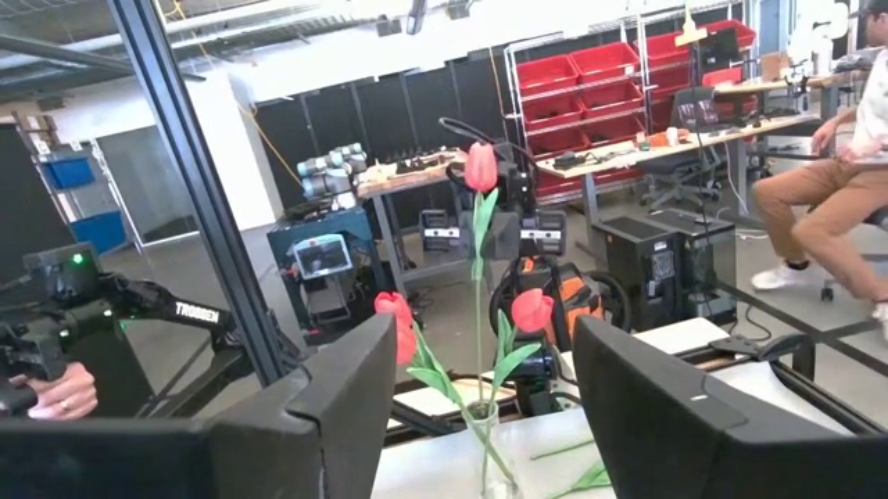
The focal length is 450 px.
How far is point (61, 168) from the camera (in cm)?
332.1
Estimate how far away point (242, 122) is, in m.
4.216
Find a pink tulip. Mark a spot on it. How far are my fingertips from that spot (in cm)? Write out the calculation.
Where the fingertips would meet: at (489, 328), depth ~ 10.9 cm
Pink tulip: at (482, 160), depth ~ 46.1 cm
Forward = object depth - fingertip depth = 46.1 - 10.9 = 35.2 cm
Right of the fingertips ~ 2.7 cm
Down from the fingertips ~ -11.2 cm
Distance = sqrt(forward**2 + right**2 + down**2) = sqrt(35.2**2 + 2.7**2 + (-11.2)**2) = 37.0 cm
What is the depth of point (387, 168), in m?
2.973
